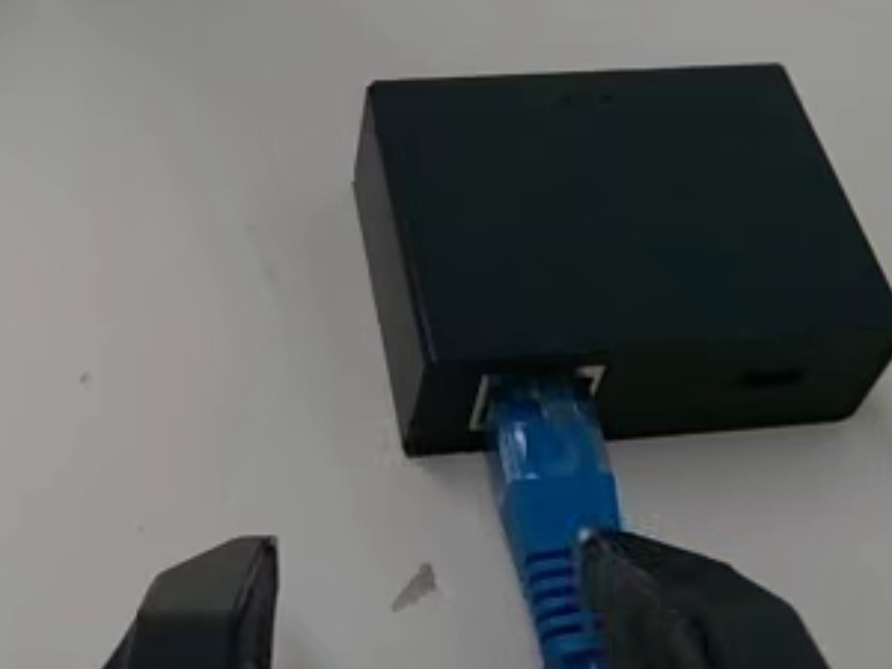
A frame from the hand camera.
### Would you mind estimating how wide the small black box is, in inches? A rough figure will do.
2 inches.

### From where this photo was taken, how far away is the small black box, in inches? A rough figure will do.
5 inches.

